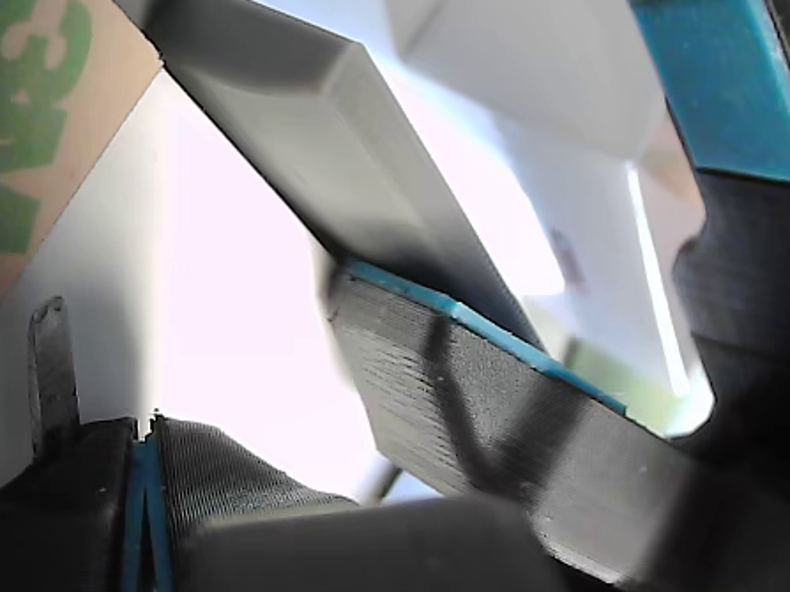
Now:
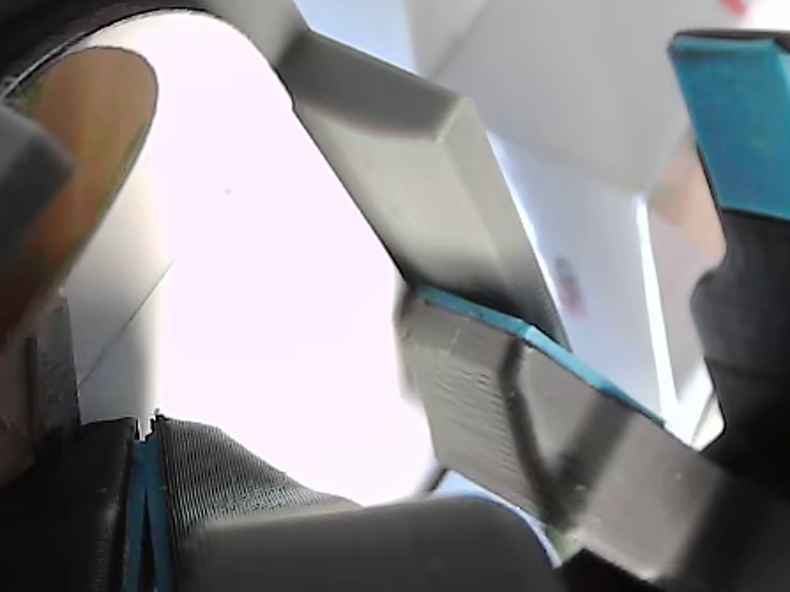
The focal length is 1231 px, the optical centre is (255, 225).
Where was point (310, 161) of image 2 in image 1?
[192, 123]
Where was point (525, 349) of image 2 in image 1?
[452, 327]
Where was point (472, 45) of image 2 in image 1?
[452, 10]
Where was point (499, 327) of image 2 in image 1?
[424, 304]
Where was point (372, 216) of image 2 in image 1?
[279, 184]
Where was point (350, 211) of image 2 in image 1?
[251, 179]
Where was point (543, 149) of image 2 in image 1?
[527, 116]
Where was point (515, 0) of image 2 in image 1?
out of view
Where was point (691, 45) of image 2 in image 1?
out of view
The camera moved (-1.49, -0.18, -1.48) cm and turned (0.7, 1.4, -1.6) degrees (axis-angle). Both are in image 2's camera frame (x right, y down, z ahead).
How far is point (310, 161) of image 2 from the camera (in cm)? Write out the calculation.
In image 1: (192, 123)
Lens distortion: small
Without the rotation = (192, 123) rotated by (-0.7, -1.4, 1.6) degrees = (165, 136)
Shift in x = 165 - 310 = -145 px
Pixels from centre = 165 - 255 = -90 px
Depth = (focal length * move right - pixels from centre * move ahead) / shift = (1231 * (-1.49) - (-90) * (-1.48)) / (-145) = (-1834.19 - 133.2) / (-145) = -1967.39 / (-145) = 13.6 cm
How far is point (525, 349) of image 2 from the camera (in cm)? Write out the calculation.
In image 1: (452, 327)
Lens distortion: too large to triangulate
Depth by eye ≈ 14.3 cm
